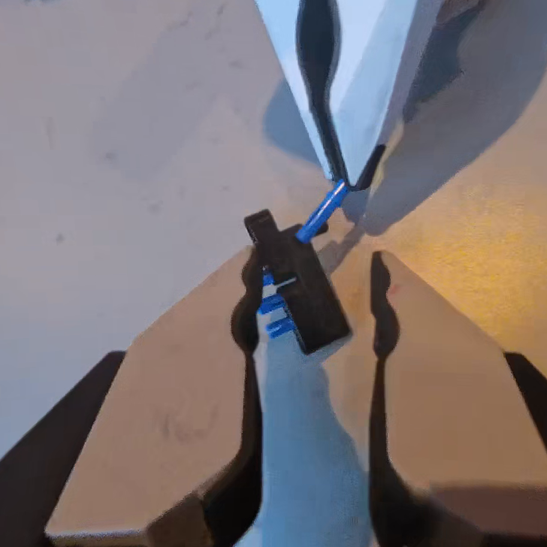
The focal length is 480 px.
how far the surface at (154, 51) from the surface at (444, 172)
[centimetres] 14.5
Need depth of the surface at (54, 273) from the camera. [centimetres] 22.0
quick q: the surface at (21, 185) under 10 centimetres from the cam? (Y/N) N
